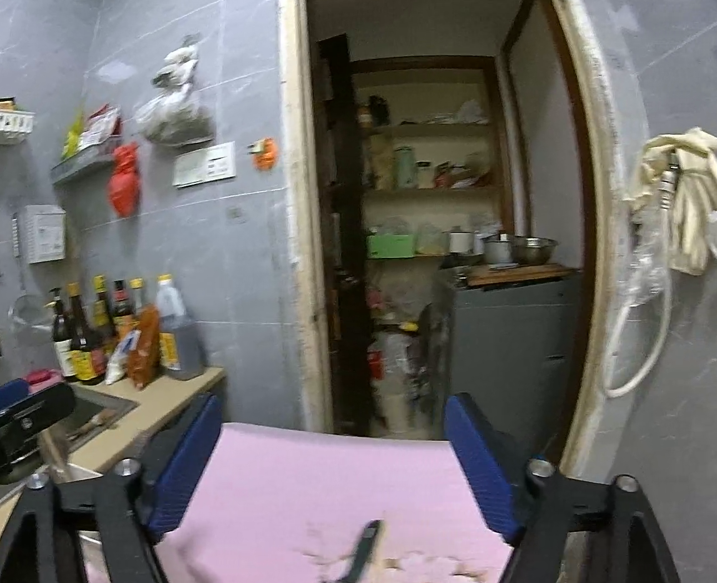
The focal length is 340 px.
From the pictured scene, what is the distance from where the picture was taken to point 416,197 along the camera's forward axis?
1982 mm

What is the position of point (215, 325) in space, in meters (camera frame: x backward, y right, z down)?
(-0.791, -0.352, 0.082)

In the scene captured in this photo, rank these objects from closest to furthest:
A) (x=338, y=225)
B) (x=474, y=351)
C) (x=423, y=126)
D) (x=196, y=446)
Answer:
(x=196, y=446), (x=474, y=351), (x=338, y=225), (x=423, y=126)

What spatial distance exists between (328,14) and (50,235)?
1959 millimetres

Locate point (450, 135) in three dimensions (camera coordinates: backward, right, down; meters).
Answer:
(-1.878, 0.573, -0.946)

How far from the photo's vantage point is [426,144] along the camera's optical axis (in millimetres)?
1910

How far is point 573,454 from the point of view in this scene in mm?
720

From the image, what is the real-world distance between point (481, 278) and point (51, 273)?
1.358 m

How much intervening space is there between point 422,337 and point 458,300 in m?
0.751

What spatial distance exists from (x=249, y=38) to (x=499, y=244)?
1.126 m

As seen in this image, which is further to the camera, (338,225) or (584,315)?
(338,225)

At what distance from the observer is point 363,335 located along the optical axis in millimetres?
1588

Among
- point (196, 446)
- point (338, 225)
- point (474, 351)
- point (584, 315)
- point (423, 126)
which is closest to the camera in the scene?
point (196, 446)

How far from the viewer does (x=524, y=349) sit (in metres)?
1.053

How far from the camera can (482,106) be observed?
1.750m

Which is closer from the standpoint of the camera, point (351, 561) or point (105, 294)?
point (351, 561)

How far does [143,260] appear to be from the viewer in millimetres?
794

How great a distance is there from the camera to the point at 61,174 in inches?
26.37

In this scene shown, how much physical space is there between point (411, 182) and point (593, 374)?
4.891 ft

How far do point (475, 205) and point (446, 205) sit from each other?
17.9 centimetres

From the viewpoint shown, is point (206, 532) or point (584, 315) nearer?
point (206, 532)

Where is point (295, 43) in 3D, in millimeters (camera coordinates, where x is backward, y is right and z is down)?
(-640, -133, -589)

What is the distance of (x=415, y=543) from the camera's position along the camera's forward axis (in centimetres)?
30.5
